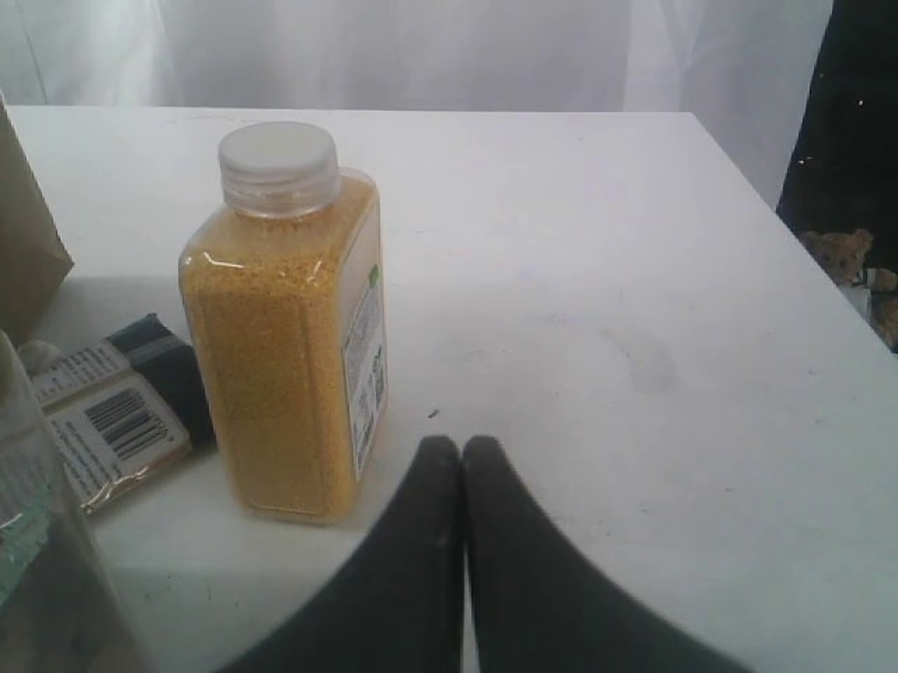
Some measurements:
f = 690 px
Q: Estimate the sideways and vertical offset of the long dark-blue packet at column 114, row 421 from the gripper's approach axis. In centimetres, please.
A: 15.4 cm left, then 8.9 cm down
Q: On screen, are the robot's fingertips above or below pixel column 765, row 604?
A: above
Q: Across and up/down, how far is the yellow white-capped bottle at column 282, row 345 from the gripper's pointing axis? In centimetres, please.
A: 5.8 cm left, then 2.4 cm down
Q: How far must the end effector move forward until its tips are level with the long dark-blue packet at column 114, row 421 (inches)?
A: around 7.3 in
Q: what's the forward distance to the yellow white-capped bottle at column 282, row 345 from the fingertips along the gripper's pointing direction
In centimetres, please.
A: around 12.3 cm
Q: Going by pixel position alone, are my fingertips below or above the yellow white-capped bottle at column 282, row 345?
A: below
